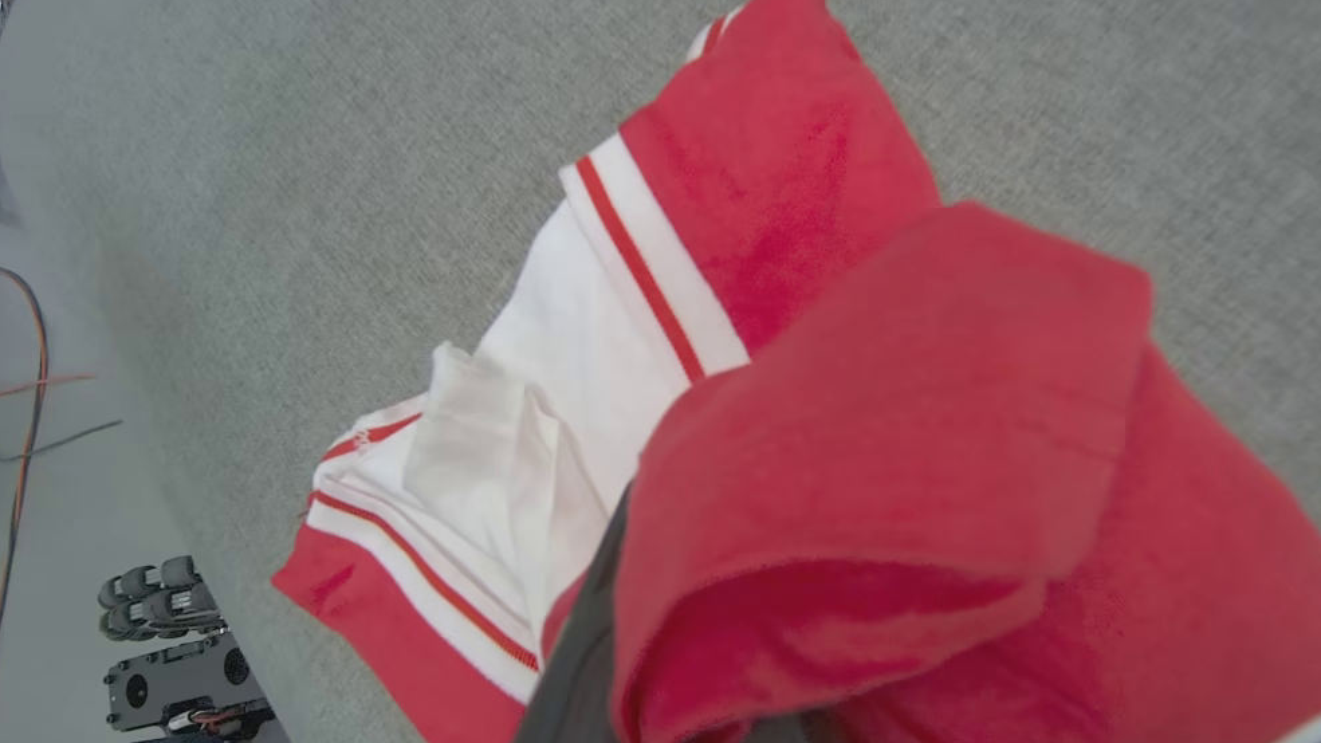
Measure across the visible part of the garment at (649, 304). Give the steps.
True span ≈ 18.8 cm
Opposite edges: (373, 667), (849, 43)
Span in the image = √((849 - 373)² + (667 - 43)²) = 785 px
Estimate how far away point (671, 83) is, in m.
0.148
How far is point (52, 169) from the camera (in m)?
0.276
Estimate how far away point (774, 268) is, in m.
0.136
